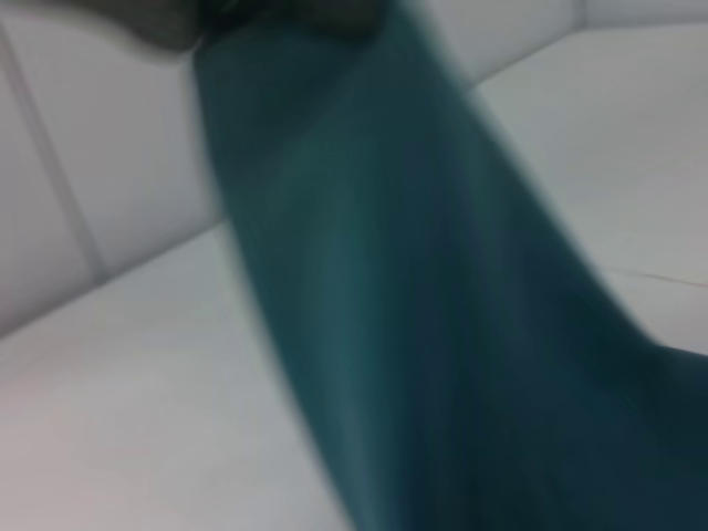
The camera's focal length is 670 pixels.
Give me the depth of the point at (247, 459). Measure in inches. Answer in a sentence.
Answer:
Looking through the camera, the point at (247, 459) is about 14 in away.
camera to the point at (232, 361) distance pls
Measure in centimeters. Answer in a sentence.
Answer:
The z-distance from the camera to the point at (232, 361) is 47 cm.
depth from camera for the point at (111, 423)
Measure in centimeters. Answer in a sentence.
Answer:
Seen from the camera, the point at (111, 423) lies at a depth of 44 cm.
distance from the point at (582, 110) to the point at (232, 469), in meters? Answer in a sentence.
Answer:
Measured in 3D, the distance from the point at (582, 110) to the point at (232, 469) is 0.57 m.
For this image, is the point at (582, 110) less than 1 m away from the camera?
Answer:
yep
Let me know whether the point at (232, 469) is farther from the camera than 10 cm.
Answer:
yep
